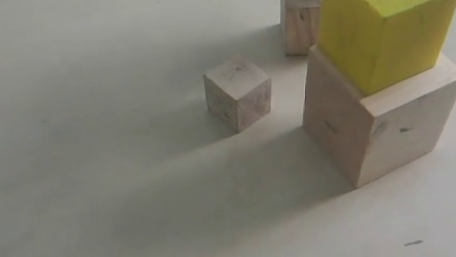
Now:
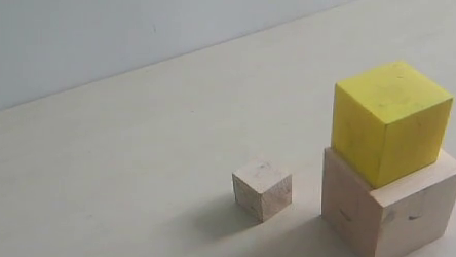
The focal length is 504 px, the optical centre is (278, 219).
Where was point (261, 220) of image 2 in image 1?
[237, 130]
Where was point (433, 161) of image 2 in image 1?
[432, 66]
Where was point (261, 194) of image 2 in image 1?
[237, 101]
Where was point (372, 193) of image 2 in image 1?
[362, 101]
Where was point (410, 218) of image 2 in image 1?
[401, 130]
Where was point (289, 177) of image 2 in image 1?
[268, 81]
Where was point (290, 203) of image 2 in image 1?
[268, 111]
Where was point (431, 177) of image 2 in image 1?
[429, 84]
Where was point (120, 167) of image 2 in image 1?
[75, 65]
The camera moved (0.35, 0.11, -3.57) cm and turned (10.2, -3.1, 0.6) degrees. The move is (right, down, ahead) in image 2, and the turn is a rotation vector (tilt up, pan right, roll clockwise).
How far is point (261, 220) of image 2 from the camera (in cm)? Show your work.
Match in image 1: (237, 130)
Lens distortion: small
With the camera's turn undone = (237, 130) rotated by (-10.2, 3.1, -0.6) degrees = (264, 221)
Shift in x = 264 − 261 = 3 px, too small to triangulate
Depth ≈ 46.9 cm
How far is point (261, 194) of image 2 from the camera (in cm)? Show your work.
Match in image 1: (237, 101)
Lens distortion: small
With the camera's turn undone = (237, 101) rotated by (-10.2, 3.1, -0.6) degrees = (264, 193)
Shift in x = 264 − 261 = 3 px, too small to triangulate
Depth ≈ 44.2 cm
